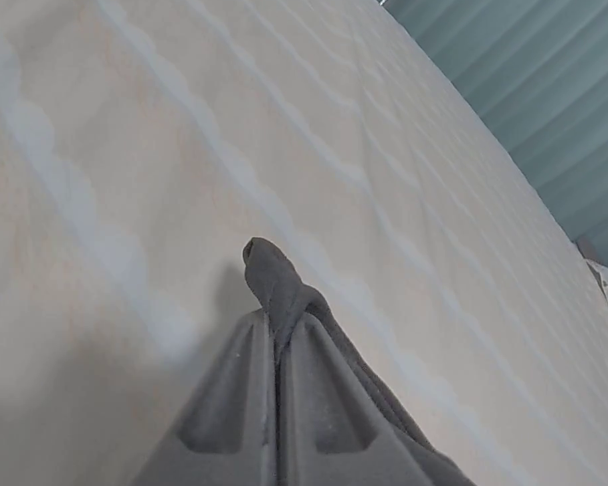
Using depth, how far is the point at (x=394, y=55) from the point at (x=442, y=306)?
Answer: 19.9 inches
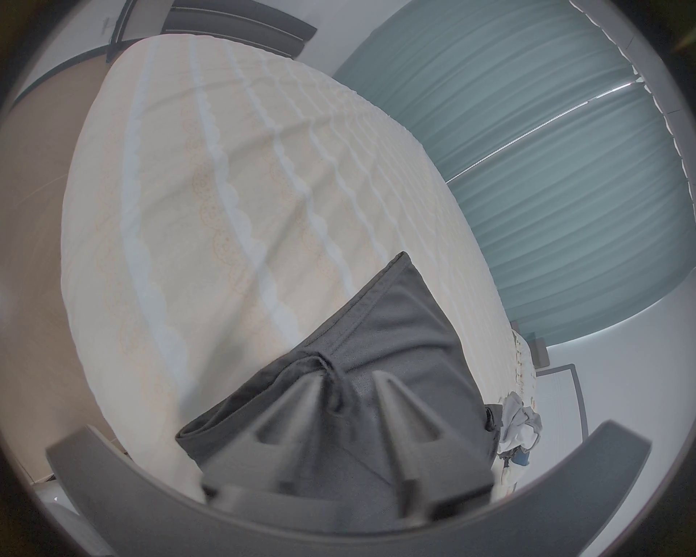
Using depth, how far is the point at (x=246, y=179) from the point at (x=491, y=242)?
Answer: 65.3 inches
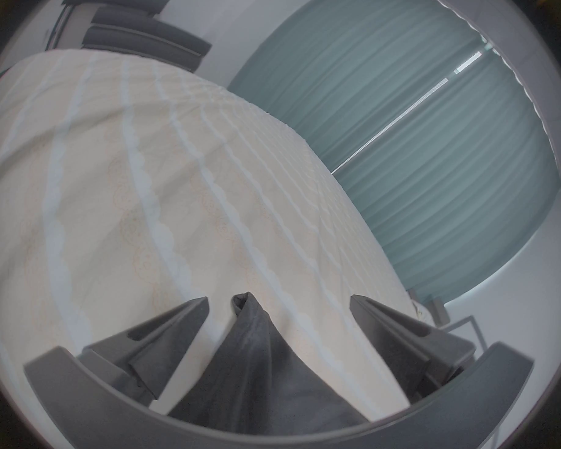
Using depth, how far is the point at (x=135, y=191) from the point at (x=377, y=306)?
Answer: 7.4 inches
